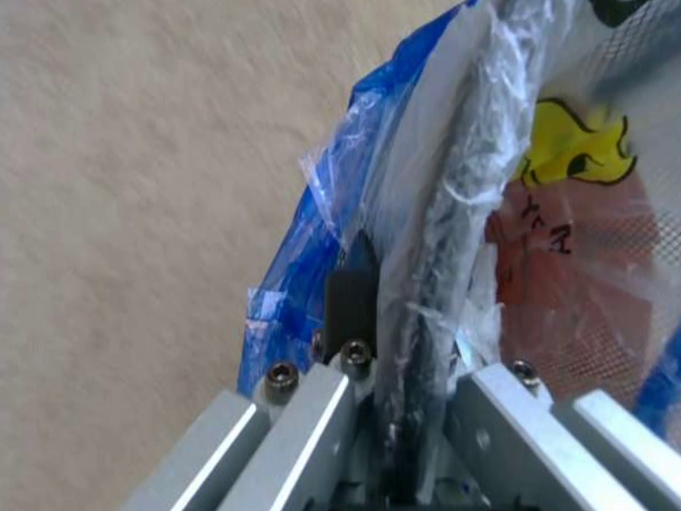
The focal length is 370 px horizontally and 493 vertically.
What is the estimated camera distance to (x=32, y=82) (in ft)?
1.142

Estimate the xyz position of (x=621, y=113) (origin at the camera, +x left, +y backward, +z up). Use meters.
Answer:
(-0.119, -0.159, 0.045)

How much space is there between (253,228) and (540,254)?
0.952 ft

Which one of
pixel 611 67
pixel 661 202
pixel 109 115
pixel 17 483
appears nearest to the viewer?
pixel 611 67

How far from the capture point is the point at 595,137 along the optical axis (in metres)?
0.171

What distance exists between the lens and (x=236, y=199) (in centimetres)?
41.2

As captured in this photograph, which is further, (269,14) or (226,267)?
(269,14)

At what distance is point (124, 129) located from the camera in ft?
1.233

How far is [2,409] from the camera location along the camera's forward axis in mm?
293

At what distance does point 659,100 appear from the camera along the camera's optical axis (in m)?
0.148

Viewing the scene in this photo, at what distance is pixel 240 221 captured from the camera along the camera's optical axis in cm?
41.0

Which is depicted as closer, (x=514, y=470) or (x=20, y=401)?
(x=514, y=470)

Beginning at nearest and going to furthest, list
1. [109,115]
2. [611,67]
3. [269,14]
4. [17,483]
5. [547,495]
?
[547,495] → [611,67] → [17,483] → [109,115] → [269,14]

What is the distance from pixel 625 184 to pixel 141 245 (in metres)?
0.376

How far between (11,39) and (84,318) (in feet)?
0.692

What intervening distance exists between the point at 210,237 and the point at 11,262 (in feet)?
0.539

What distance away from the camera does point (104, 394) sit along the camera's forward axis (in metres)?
0.324

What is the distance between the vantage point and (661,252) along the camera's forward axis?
175 mm

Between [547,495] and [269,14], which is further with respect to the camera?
[269,14]

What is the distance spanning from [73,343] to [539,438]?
371mm

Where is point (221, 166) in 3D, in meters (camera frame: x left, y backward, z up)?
(0.131, -0.412, 0.074)

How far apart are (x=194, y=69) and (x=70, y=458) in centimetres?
31.2

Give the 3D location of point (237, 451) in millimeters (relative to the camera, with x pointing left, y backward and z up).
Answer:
(21, -77, -31)
